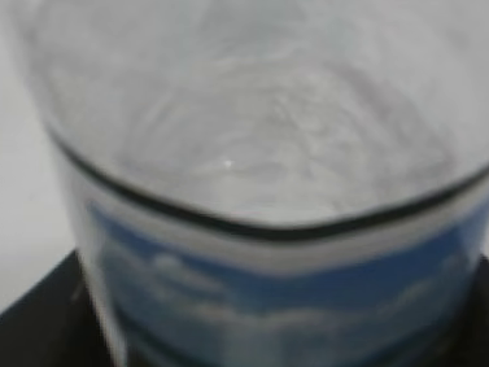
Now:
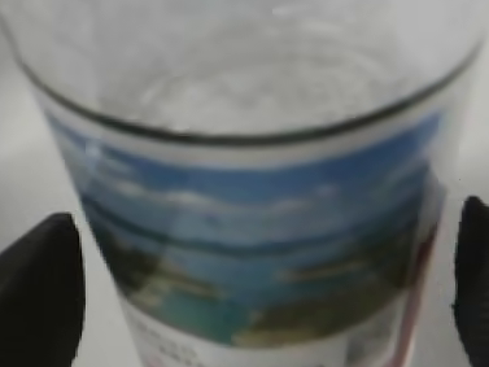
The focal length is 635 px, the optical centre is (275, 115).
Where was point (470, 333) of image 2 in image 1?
on the gripper
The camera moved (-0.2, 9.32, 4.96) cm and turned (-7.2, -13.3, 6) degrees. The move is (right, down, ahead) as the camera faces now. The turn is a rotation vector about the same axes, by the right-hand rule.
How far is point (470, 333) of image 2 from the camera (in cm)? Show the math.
In image 1: it moves with the camera, so can't triangulate
Estimated depth ≈ 11.3 cm
